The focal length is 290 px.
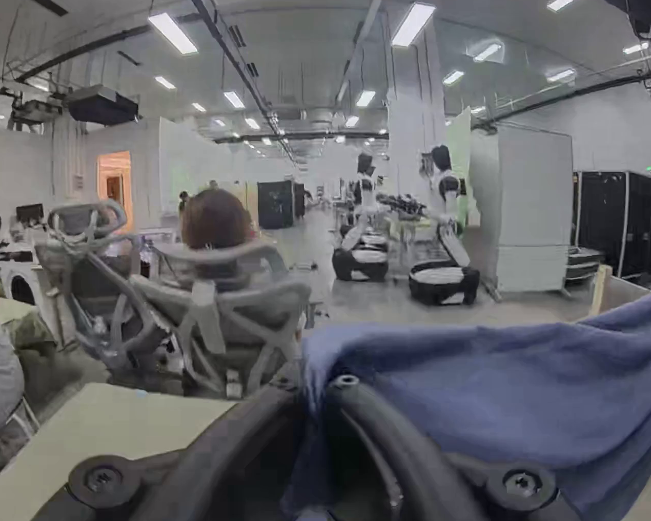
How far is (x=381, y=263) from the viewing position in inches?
137.25

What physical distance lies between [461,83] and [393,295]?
5594mm

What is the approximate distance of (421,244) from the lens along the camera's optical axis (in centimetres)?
372.4

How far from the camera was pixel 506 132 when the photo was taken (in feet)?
7.71

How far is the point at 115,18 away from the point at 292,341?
5.47m

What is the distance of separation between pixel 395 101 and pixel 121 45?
6027mm

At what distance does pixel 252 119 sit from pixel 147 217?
3793 millimetres

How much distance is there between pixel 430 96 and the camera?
16.166ft

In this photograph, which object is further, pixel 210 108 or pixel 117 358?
pixel 210 108

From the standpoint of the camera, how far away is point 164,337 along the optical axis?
135.5 centimetres

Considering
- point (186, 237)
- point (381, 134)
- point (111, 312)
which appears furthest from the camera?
point (381, 134)

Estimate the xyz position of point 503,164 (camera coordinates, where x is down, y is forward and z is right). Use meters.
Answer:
(-0.916, 2.449, 1.771)

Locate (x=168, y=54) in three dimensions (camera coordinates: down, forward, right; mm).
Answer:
(-4489, 4685, -3421)

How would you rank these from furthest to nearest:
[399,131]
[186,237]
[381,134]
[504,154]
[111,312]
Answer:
[381,134]
[399,131]
[504,154]
[111,312]
[186,237]

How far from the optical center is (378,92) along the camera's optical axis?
6.01 metres

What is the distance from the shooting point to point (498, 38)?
4.79 meters

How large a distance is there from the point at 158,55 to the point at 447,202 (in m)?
6.58

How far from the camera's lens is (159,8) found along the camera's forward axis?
2.74m

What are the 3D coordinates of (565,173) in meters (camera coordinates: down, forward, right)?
(-0.871, 2.342, 2.582)

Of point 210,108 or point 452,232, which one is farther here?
point 210,108

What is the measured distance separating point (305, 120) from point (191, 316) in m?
7.75

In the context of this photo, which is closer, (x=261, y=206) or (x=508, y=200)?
(x=508, y=200)

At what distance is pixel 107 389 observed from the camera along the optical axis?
791mm
